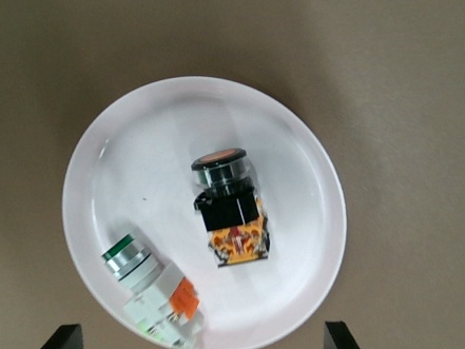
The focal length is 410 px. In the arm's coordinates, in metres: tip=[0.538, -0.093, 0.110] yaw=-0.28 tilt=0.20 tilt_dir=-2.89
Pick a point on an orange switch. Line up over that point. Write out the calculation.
Orange switch: at (230, 207)
Going straight down, the gripper lands at: (236, 247)
Gap right in the image ≈ -0.003 m
Gap up in the image ≈ 0.026 m
Image right, in the arm's axes = (cos(yaw), sin(yaw)) = (cos(-0.28), sin(-0.28)) = (0.961, -0.276)
Image up, in the arm's axes = (-sin(yaw), cos(yaw)) = (0.276, 0.961)
Move = gap right × image right + gap up × image up = -0.003 × (0.961, -0.276) + 0.026 × (0.276, 0.961) = (0.004, 0.026) m
Goal = tip + move = (0.538, -0.093) + (0.004, 0.026) = (0.542, -0.067) m
Length of the move = √(0.004² + 0.026²) = 0.026 m
Already lined up (within 0.02 m)? 0.026 ≥ 0.02, so no
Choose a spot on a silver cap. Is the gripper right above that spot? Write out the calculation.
Silver cap: at (152, 290)
Going straight down, the gripper lands at: (236, 247)
Gap right in the image ≈ -0.054 m
Gap up in the image ≈ -0.030 m
Image right, in the arm's axes = (cos(yaw), sin(yaw)) = (cos(-0.28), sin(-0.28)) = (0.961, -0.276)
Image up, in the arm's axes = (-sin(yaw), cos(yaw)) = (0.276, 0.961)
Move = gap right × image right + gap up × image up = -0.054 × (0.961, -0.276) + (-0.030) × (0.276, 0.961) = (-0.060, -0.014) m
Goal = tip + move = (0.538, -0.093) + (-0.060, -0.014) = (0.478, -0.107) m
Length of the move = √((-0.060)² + (-0.014)²) = 0.062 m
Lined up (within 0.02 m)? 0.062 ≥ 0.02, so no
